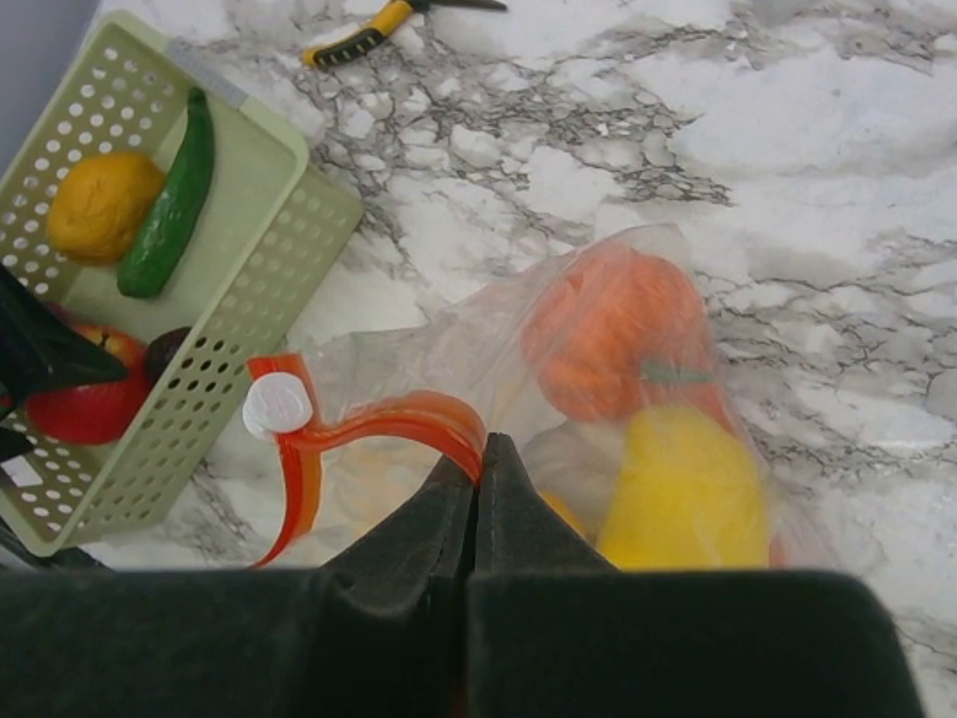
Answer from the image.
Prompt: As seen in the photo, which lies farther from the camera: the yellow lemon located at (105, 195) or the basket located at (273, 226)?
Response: The yellow lemon.

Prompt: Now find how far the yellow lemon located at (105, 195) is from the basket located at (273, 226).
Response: Around 16.3 centimeters.

